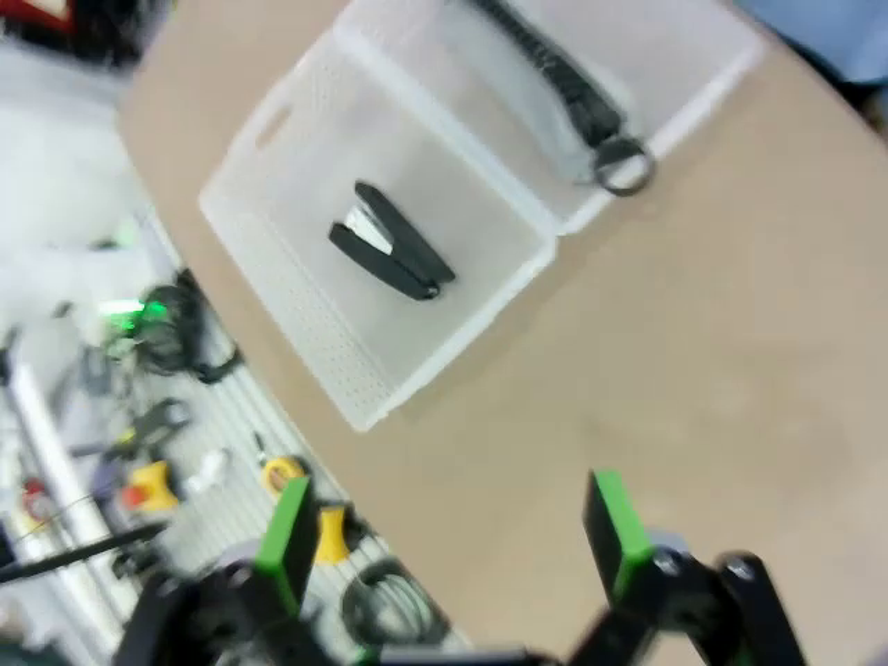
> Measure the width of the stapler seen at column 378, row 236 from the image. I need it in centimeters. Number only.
5.5
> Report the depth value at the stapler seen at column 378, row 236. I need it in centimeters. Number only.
45.6
